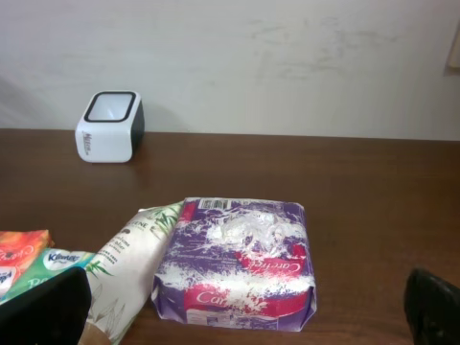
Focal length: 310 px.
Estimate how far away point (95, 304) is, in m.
0.233
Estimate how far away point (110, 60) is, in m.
0.575
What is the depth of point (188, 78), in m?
0.584
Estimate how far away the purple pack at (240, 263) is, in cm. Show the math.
Real size ~ 12.1 cm
Endpoints: (162, 260), (311, 267)
Size in pixels = sqrt((311 - 162)**2 + (267 - 260)**2) = 149 px
Depth = focal length * real size / size in pixels = 310 * 12.1 / 149 = 25.2 cm
